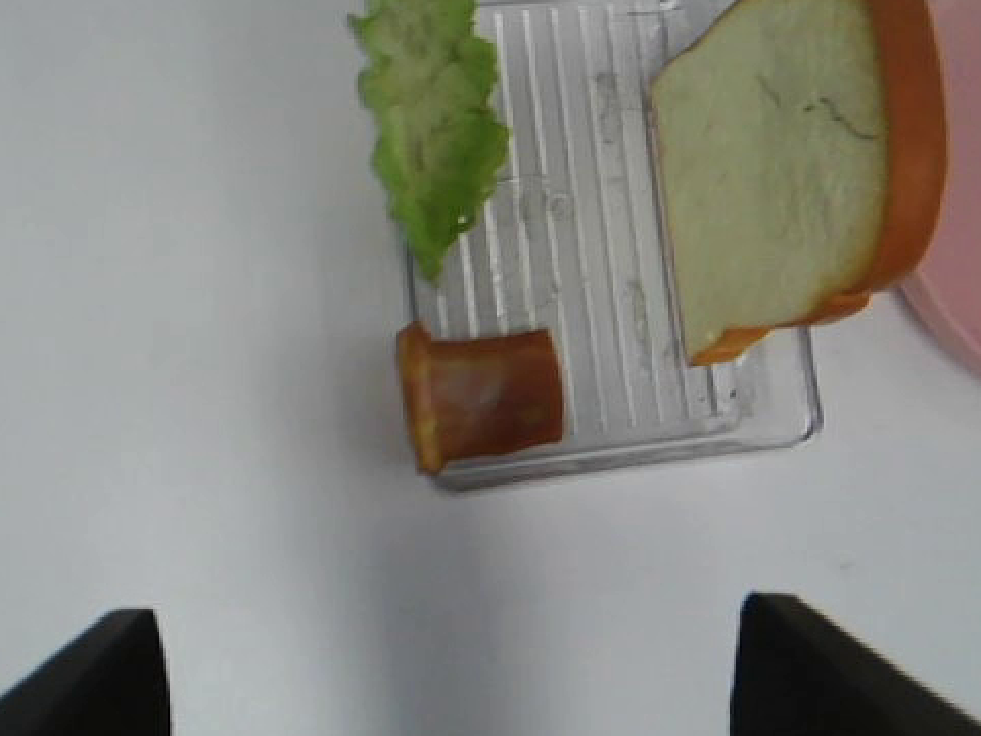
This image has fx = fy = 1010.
### What three-part shift, in the hand's frame, reaches the bread slice? Round it. Tell me briefly.
It's 0.10 metres to the right, 0.05 metres up and 0.20 metres forward.

